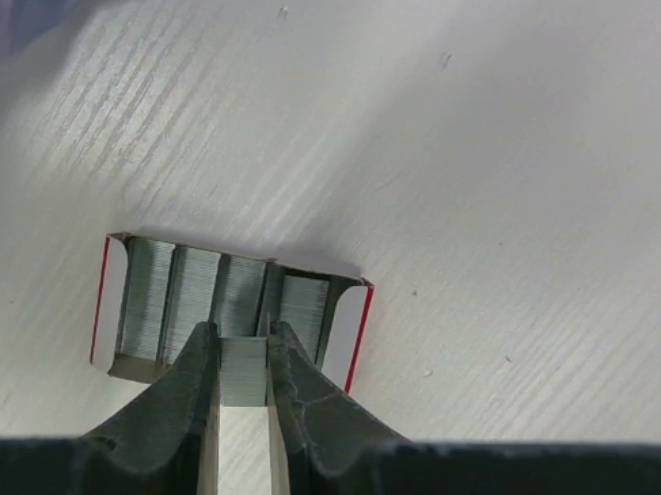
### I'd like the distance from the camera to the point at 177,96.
About 154 mm.

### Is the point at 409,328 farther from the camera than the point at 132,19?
Yes.

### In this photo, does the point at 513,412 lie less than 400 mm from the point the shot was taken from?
Yes.

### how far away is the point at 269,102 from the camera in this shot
About 157 mm.

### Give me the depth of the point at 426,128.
About 162 mm.

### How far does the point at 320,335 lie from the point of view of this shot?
About 165 mm.

